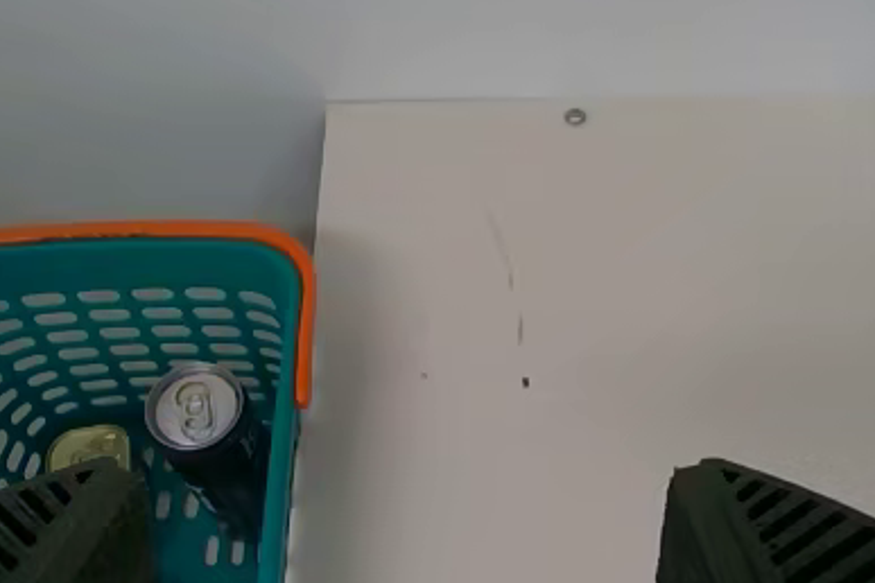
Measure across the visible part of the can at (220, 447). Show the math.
Actual size ≈ 5.2 cm
Endpoints: (178, 474), (259, 424)
Size in pixels = √((259 − 178)² + (474 − 424)²) = 95 px
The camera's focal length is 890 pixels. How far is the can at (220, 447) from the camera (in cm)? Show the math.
Distance from the camera = focal length × actual size / size in pixels = 890 × 5.2 / 95 = 48.7 cm
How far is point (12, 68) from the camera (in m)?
0.57
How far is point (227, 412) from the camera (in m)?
0.49
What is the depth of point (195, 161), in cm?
64.9
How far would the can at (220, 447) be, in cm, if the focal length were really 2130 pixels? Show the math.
Distance from the camera = focal length × actual size / size in pixels = 2130 × 5.2 / 95 = 116.6 cm
